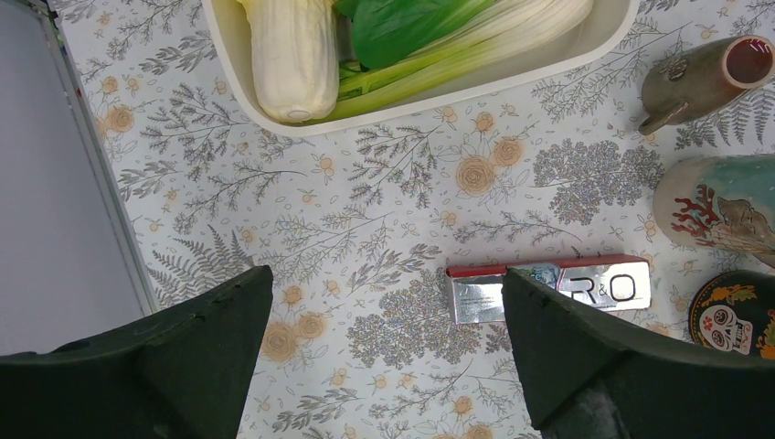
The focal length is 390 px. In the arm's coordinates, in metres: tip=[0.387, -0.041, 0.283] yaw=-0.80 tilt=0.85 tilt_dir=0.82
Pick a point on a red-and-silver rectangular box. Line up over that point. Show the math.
Red-and-silver rectangular box: at (475, 293)
Going straight down, the gripper lands at: (400, 234)
Offset right in the image ≈ 0.073 m
Offset up in the image ≈ -0.054 m
Image right, in the arm's axes = (cos(yaw), sin(yaw)) = (cos(-0.80), sin(-0.80)) = (0.697, -0.717)
Image up, in the arm's axes = (-sin(yaw), cos(yaw)) = (0.717, 0.697)
Move = offset right * image right + offset up * image up = 0.073 * (0.697, -0.717) + (-0.054) * (0.717, 0.697) = (0.012, -0.090) m
Goal = tip + move = (0.387, -0.041) + (0.012, -0.090) = (0.399, -0.131) m
Length of the move = sqrt(0.012^2 + (-0.090)^2) = 0.091 m
Lined up to begin with (within 0.02 m)? 0.091 >= 0.02, so no
